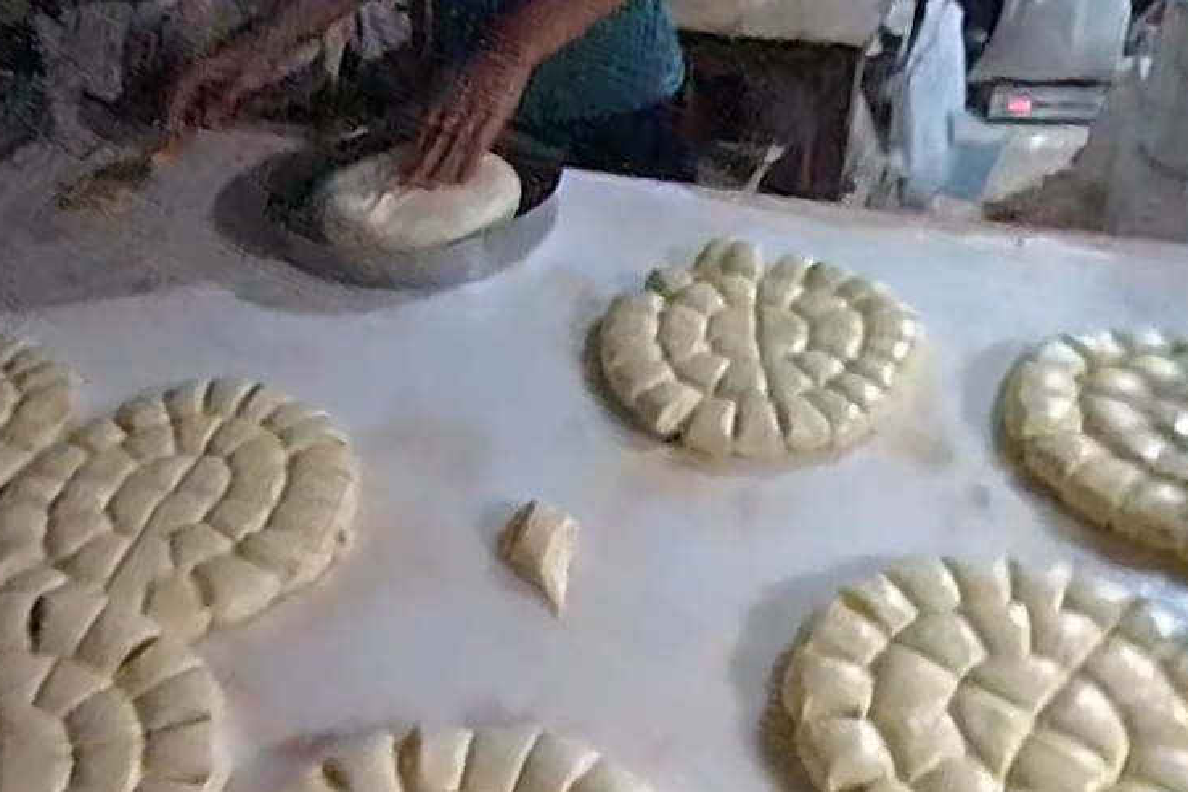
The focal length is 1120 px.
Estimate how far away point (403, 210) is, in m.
1.179
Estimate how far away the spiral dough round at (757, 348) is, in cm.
99.8
